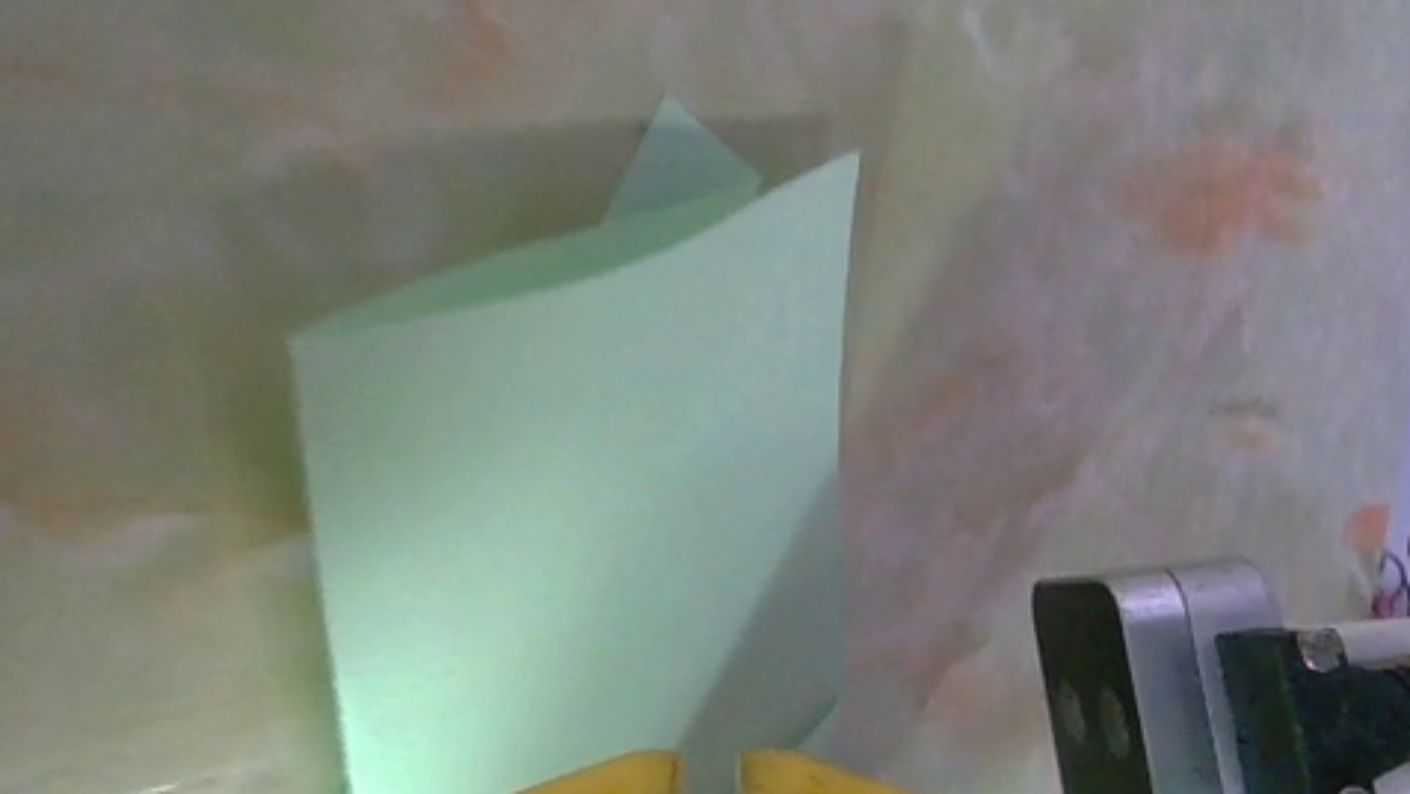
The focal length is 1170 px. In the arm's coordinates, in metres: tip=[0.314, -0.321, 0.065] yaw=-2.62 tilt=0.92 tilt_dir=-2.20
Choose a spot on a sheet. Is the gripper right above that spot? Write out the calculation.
Sheet: pixel (579, 519)
Spot straight below the gripper: (356, 583)
Error right in the picture ≈ 0.032 m
Error up in the picture ≈ 0.000 m
Picture right, in the arm's axes = (cos(yaw), sin(yaw)) = (cos(-2.62), sin(-2.62)) = (-0.867, -0.498)
Picture up, in the arm's axes = (-sin(yaw), cos(yaw)) = (0.498, -0.867)
Move = error right · picture right + error up · picture up = 0.032 · (-0.867, -0.498) + 0.000 · (0.498, -0.867) = (-0.028, -0.016) m
New position = tip + move = (0.314, -0.321) + (-0.028, -0.016) = (0.286, -0.337) m
Distance to move = √((-0.028)² + (-0.016)²) = 0.032 m
Lined up (within 0.02 m)? 0.032 ≥ 0.02, so no
